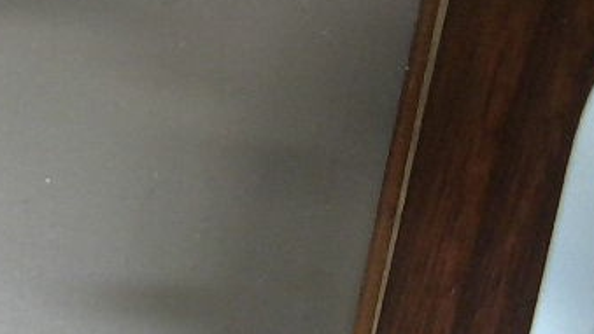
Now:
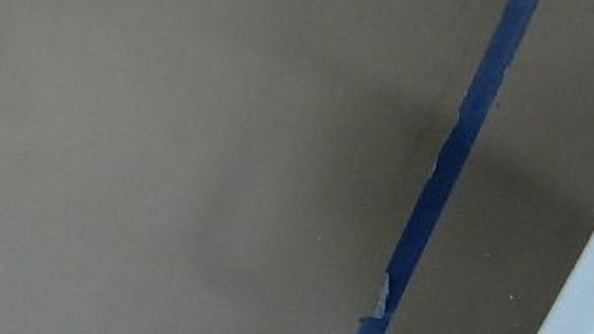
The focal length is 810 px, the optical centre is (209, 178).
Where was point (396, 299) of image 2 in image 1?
out of view
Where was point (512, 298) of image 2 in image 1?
[50, 180]
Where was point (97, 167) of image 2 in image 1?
out of view
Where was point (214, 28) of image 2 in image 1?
out of view
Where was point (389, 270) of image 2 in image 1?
out of view
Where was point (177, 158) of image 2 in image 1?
out of view
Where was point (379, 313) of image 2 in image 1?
out of view
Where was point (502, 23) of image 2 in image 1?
out of view
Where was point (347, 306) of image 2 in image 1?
out of view
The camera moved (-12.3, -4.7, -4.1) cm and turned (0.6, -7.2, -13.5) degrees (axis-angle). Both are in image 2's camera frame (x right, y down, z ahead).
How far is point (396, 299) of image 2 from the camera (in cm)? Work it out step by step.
Match in image 1: out of view, so can't triangulate
Depth ≈ 27.9 cm
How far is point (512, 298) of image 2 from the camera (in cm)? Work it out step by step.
Match in image 1: (50, 180)
Lens distortion: small
Corrected for the turn = (50, 180) rotated by (-0.6, 7.2, 13.5) degrees = (156, 164)
Disparity in x = 156 - 512 = -356 px
Pixels from centre = 156 - 209 = -53 px
Depth = (focal length · move right - pixels from centre · move ahead) / disparity = (810 · (-12.3) - (-53) · (-4.1)) / (-356) = (-9963 - 217.3) / (-356) = -10180.3 / (-356) = 28.6 cm
